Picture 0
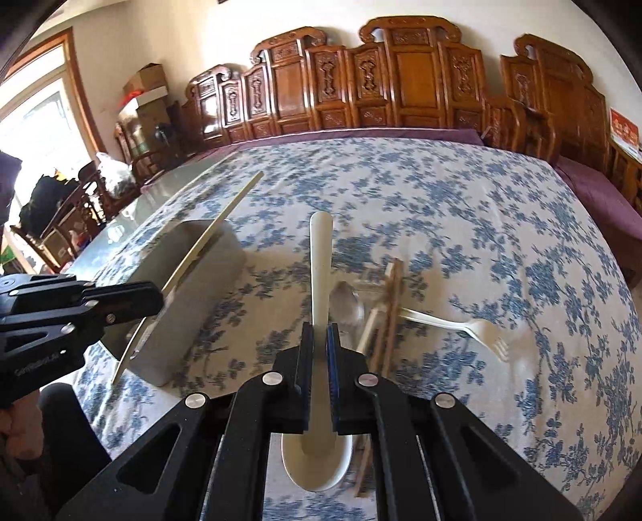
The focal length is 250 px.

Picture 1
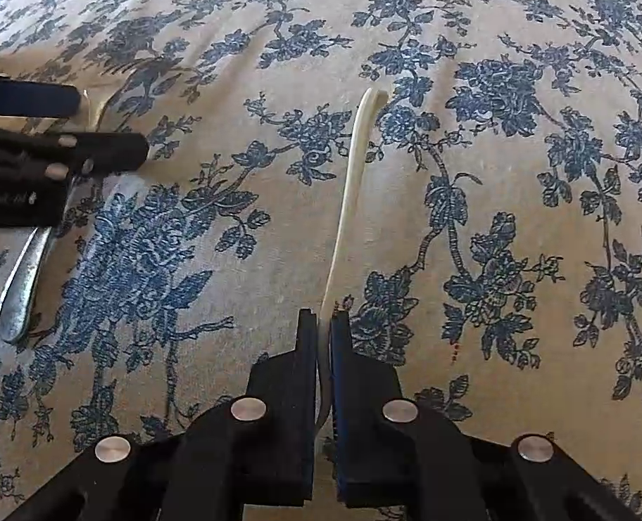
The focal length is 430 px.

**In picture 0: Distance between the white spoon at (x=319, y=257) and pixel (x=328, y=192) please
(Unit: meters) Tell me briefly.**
About 0.287 m apart.

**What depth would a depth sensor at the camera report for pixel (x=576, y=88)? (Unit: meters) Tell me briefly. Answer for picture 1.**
Maybe 0.196 m.

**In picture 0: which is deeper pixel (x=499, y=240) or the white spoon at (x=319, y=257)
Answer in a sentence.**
Pixel (x=499, y=240) is deeper.

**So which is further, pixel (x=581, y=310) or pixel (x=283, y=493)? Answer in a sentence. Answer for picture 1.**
Pixel (x=581, y=310) is the farther one.

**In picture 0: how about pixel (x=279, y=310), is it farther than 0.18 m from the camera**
Yes

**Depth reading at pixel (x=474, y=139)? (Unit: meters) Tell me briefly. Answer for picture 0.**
Approximately 0.781 m.

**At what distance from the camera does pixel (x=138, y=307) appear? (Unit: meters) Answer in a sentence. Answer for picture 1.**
It's 0.148 m away.

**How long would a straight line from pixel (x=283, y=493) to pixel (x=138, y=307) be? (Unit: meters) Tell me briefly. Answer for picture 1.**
~0.099 m

